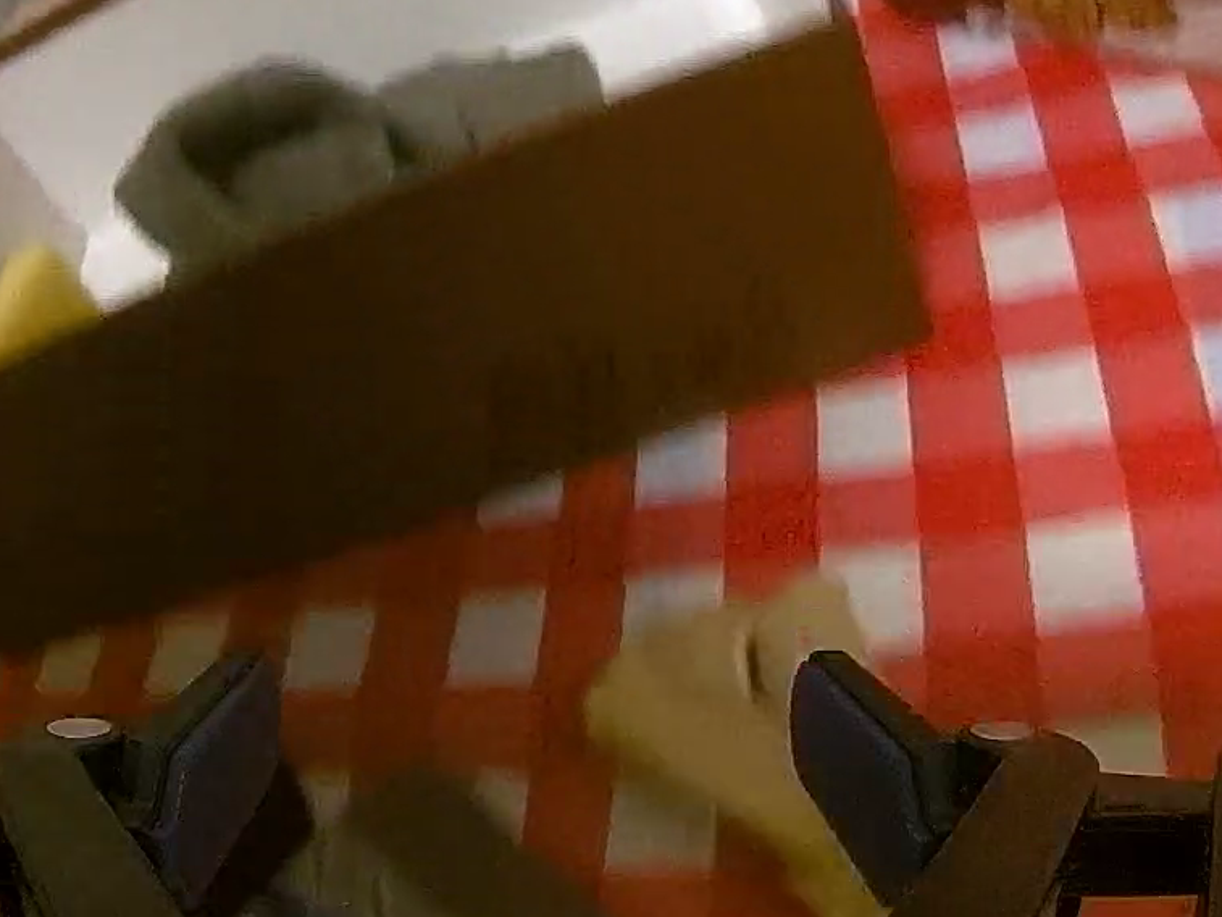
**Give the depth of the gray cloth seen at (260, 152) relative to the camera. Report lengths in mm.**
398 millimeters

